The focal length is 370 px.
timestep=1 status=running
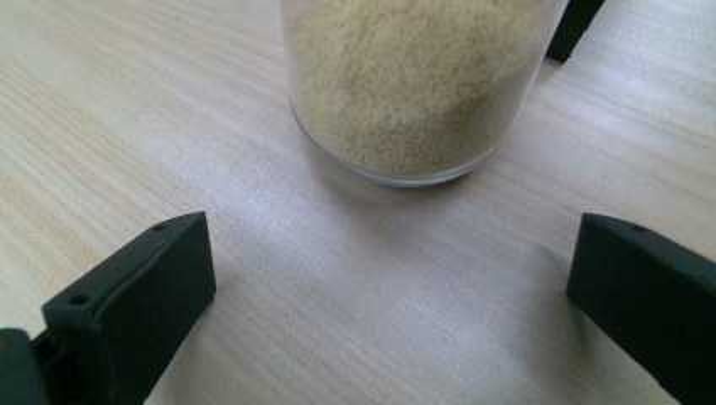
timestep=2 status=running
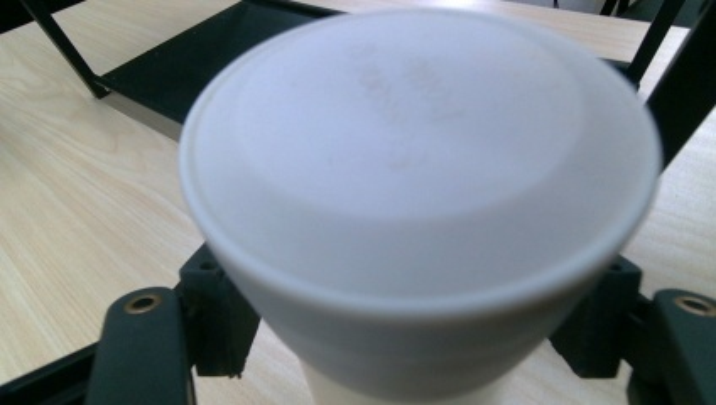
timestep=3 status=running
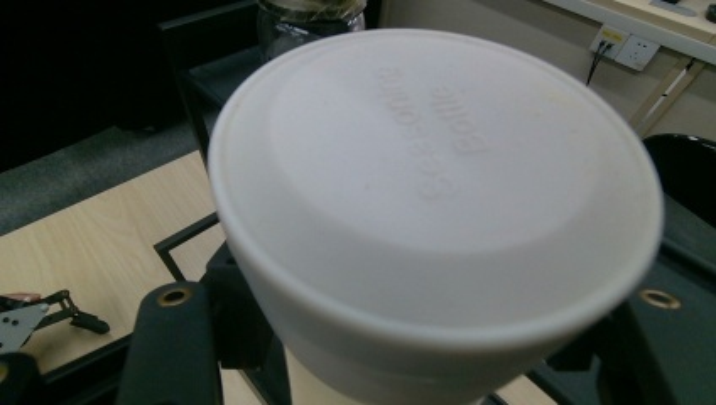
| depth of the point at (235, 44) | 32.3 centimeters |
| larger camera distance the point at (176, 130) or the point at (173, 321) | The point at (176, 130) |
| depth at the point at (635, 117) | 136.1 centimeters |
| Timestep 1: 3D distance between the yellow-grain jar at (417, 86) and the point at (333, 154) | 3.4 centimeters |
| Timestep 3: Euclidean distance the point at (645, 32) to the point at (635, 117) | 30.3 centimeters |
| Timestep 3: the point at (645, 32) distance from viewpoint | 120.1 centimeters |
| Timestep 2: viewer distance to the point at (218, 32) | 35.3 centimeters |
